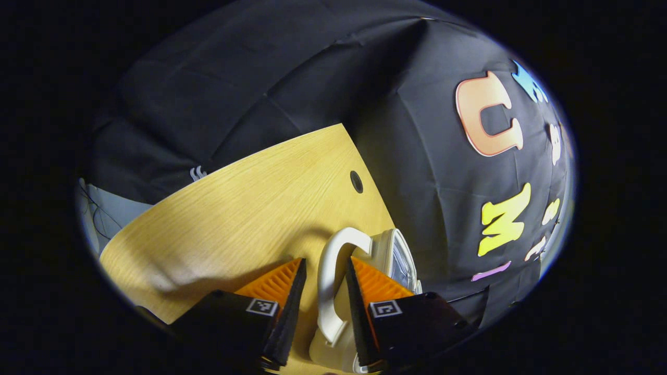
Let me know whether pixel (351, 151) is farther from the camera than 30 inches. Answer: Nope
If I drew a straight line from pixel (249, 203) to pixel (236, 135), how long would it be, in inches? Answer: 19.8 inches
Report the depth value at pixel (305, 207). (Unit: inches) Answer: 6.9 inches
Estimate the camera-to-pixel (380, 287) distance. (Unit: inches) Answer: 3.5 inches
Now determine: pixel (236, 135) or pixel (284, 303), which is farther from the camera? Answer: Pixel (236, 135)
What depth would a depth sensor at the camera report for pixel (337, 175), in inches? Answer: 10.6 inches
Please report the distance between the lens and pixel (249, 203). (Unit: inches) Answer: 4.5 inches
